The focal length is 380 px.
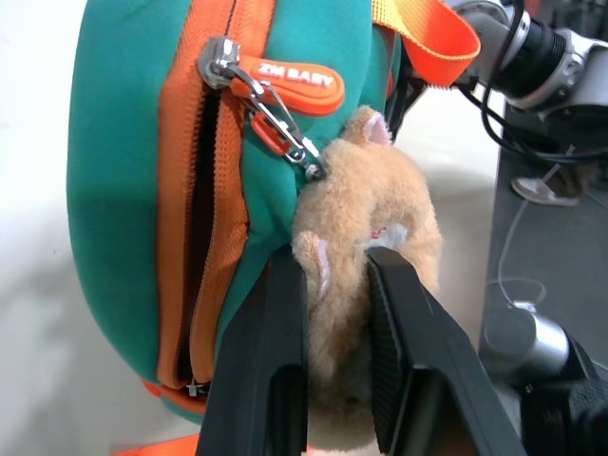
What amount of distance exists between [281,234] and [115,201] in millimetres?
40

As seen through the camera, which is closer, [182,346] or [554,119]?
[182,346]

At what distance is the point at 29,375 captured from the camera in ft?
0.786

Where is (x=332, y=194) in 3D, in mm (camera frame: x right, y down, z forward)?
(6, -8, 84)

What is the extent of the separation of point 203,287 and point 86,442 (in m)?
0.202

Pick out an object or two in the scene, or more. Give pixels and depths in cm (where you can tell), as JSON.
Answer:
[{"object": "orange zip", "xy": [205, 238]}, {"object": "tan plush cat", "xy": [365, 218], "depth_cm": 8.5}]

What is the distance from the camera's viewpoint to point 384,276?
0.253ft

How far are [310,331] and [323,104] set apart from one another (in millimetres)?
50

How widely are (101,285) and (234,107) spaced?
0.189 feet

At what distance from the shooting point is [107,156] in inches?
3.38

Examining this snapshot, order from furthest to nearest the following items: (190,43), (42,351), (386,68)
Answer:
(42,351)
(386,68)
(190,43)

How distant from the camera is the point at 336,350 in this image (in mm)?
77

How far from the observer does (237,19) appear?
84 mm

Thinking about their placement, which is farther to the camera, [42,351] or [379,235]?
[42,351]

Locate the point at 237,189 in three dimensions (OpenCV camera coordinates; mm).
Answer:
(-15, -9, 86)

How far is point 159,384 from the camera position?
0.113 meters

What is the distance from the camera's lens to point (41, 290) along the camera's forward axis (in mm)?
271

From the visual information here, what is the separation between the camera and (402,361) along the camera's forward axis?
0.062m
